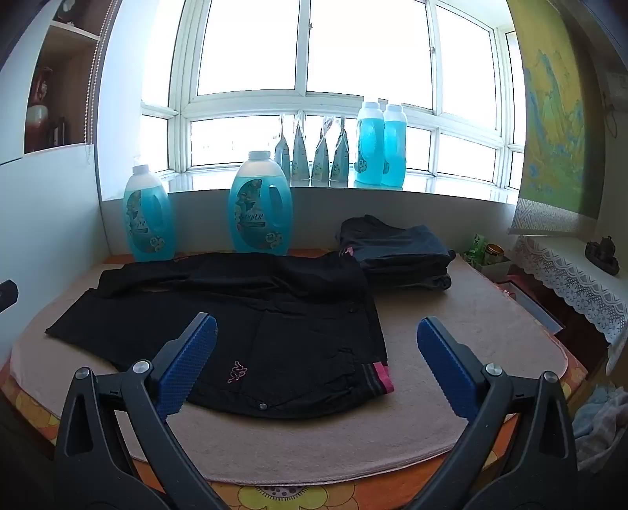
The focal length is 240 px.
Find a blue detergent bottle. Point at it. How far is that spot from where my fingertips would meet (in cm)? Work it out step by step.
Where the fingertips would meet: at (317, 315), depth ≈ 12.9 cm
Blue detergent bottle: at (260, 197), depth ≈ 57.0 cm
Forward = object depth - fingertip depth = 57.0 - 12.9 = 44.1 cm
Right of the fingertips ≈ -13.4 cm
Down from the fingertips ≈ -16.1 cm
Distance = sqrt(forward^2 + right^2 + down^2) = sqrt(44.1^2 + (-13.4)^2 + (-16.1)^2) = 48.8 cm
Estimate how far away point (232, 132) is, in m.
1.266
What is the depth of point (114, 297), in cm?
39.4
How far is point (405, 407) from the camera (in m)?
0.239
